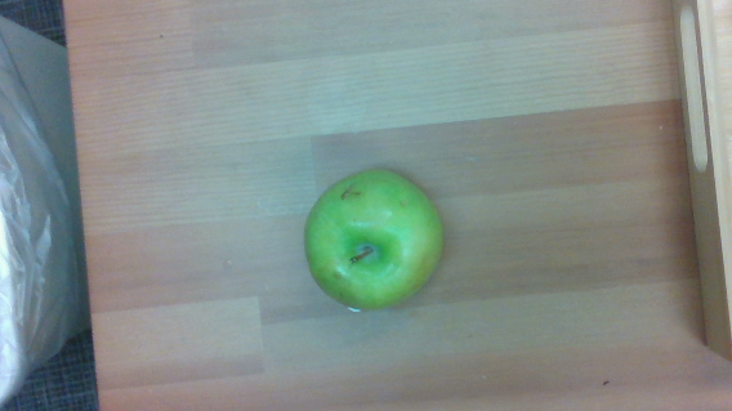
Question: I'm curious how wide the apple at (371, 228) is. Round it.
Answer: 7 centimeters

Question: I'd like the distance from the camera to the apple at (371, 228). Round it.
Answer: 36 centimeters

